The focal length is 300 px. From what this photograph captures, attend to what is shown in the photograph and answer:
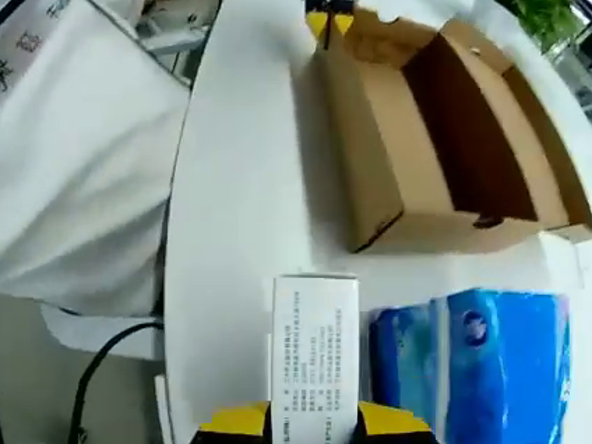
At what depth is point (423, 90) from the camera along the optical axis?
1.153 ft

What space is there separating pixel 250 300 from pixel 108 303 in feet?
0.640

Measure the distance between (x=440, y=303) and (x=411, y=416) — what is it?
0.090 meters

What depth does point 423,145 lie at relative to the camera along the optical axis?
0.316m

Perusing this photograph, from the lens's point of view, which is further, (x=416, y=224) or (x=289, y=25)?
(x=289, y=25)

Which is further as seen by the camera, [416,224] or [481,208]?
[481,208]

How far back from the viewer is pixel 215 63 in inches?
12.53

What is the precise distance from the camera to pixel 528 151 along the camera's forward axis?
25.7 cm

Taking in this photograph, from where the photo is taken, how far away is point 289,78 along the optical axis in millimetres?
324

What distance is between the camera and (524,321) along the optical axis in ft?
0.380

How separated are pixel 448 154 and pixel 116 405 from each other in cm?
106.4

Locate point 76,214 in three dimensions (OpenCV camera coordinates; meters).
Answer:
(-0.195, -0.016, 0.209)

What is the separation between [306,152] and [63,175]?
0.224 metres

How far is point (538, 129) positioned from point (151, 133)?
48.9 centimetres

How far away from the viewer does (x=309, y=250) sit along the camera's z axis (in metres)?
0.241

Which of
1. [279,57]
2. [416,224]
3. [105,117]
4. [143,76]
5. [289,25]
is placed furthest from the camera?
[289,25]

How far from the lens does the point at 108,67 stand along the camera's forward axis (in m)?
0.222

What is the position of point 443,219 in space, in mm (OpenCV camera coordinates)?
(95, -4, 175)

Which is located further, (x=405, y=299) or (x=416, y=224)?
(x=405, y=299)

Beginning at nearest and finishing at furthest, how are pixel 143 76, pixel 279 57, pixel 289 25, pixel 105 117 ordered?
1. pixel 105 117
2. pixel 143 76
3. pixel 279 57
4. pixel 289 25

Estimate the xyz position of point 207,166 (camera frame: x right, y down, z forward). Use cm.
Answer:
(-8.0, -5.2, 25.6)

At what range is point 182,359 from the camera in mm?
189

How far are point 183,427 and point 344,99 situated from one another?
308 millimetres
